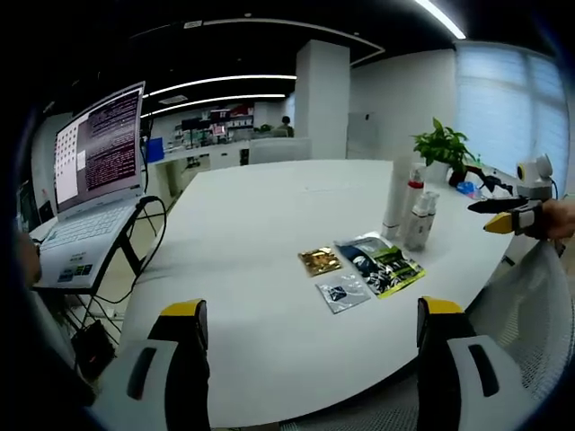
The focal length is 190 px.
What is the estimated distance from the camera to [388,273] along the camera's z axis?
295 mm

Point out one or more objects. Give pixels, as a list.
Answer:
- open laptop (94, 179)

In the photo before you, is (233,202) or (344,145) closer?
(233,202)

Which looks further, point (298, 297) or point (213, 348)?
point (298, 297)

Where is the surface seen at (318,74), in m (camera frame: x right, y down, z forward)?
(0.181, -2.153, 2.201)

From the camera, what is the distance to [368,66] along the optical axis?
251.6 cm

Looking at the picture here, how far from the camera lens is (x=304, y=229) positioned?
1.422ft

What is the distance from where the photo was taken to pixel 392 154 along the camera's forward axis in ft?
8.775

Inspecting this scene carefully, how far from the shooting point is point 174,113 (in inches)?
164.33

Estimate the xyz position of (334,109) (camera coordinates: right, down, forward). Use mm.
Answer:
(442, -1723, 2582)

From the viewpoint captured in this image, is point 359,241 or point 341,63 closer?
point 359,241

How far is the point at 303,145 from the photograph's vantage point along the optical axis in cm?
129.8

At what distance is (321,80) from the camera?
225.8 centimetres

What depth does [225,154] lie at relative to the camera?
2.053 m

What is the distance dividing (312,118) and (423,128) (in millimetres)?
1635

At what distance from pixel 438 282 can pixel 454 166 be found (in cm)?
94.3

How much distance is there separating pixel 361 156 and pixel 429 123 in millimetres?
1531

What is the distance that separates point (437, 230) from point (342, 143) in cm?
288.7
